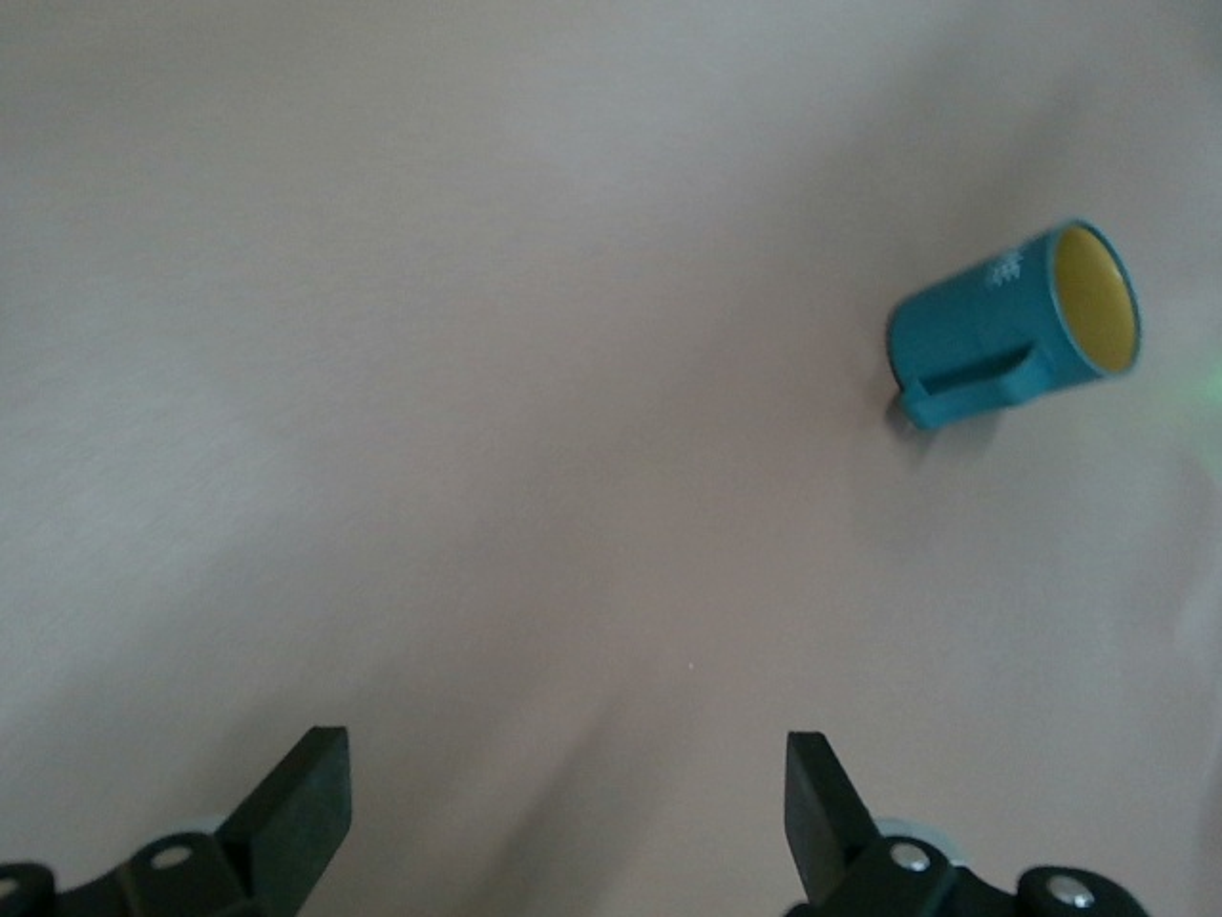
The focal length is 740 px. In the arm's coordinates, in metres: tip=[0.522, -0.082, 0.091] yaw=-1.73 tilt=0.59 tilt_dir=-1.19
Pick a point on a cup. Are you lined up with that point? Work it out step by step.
Cup: at (1011, 327)
Spot straight below the gripper: (440, 705)
Error right in the image ≈ 0.248 m
Error up in the image ≈ 0.159 m
Image right, in the arm's axes = (cos(yaw), sin(yaw)) = (cos(-1.73), sin(-1.73)) = (-0.159, -0.987)
Image up, in the arm's axes = (-sin(yaw), cos(yaw)) = (0.987, -0.159)
Move = error right * image right + error up * image up = 0.248 * (-0.159, -0.987) + 0.159 * (0.987, -0.159) = (0.118, -0.270) m
Goal = tip + move = (0.522, -0.082) + (0.118, -0.270) = (0.640, -0.352) m
Distance to move = sqrt(0.118^2 + (-0.270)^2) = 0.295 m
Lined up (within 0.02 m)? 0.295 >= 0.02, so no
